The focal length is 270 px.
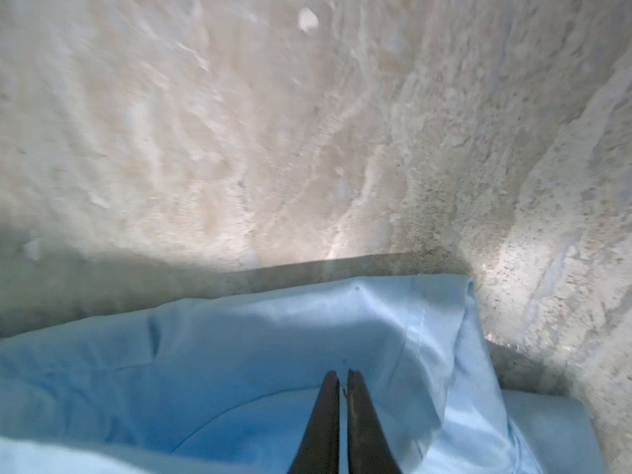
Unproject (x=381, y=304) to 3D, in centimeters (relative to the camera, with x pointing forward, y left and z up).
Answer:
(11.9, -3.0, -2.9)

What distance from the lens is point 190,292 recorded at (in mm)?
174

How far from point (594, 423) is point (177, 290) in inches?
9.05

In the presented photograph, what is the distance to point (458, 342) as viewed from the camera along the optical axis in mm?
106

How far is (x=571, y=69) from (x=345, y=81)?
82 mm

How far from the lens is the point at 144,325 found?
172 millimetres

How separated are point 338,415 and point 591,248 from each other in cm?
11.3

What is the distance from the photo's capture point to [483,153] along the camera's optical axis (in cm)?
10.1

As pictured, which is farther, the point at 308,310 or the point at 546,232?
the point at 308,310

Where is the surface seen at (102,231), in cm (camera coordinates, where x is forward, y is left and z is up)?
(18.6, 13.7, 0.4)

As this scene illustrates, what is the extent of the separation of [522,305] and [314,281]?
0.10 meters

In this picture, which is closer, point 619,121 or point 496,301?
point 619,121

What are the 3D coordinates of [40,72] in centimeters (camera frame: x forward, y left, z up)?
(16.9, 15.8, 8.9)

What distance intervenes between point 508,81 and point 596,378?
0.411 ft

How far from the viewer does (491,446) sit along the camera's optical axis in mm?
108

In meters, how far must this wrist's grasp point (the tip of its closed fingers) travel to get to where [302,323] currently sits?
0.04

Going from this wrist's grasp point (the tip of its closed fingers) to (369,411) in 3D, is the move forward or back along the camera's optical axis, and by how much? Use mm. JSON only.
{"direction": "back", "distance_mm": 22}

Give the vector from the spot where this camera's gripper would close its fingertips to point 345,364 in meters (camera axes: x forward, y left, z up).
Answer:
(0.036, -0.007, -0.010)

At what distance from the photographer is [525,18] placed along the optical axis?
0.09 metres

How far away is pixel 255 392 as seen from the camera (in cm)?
15.2

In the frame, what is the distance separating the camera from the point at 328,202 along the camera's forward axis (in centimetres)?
12.8

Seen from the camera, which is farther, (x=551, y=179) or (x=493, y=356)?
(x=493, y=356)

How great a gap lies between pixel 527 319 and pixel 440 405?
52 mm

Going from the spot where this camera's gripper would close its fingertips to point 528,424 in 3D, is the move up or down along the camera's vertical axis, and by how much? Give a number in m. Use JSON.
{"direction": "down", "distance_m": 0.025}

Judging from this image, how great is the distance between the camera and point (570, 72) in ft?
0.28
